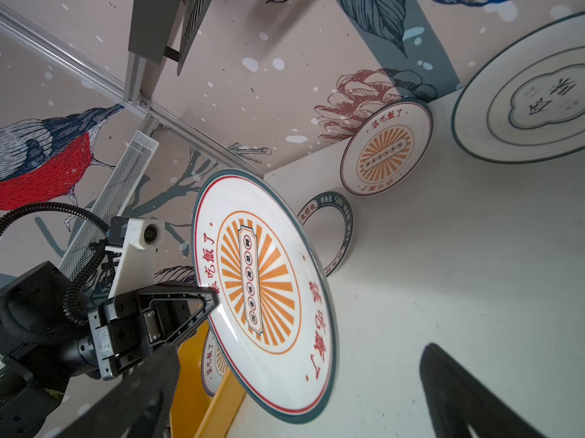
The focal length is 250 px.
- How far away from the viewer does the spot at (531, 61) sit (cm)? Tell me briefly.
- Around 29.3cm.
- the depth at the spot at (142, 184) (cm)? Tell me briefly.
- Roughly 69.1cm from the viewpoint.
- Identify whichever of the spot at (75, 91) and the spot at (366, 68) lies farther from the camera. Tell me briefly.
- My answer is the spot at (75, 91).
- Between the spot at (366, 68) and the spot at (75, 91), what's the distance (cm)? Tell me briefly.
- Around 69.3cm, point to point.
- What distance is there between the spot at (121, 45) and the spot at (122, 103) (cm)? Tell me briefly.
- Roughly 16.5cm in a straight line.
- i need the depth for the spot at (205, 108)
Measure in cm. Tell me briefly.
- 65.5cm or so.
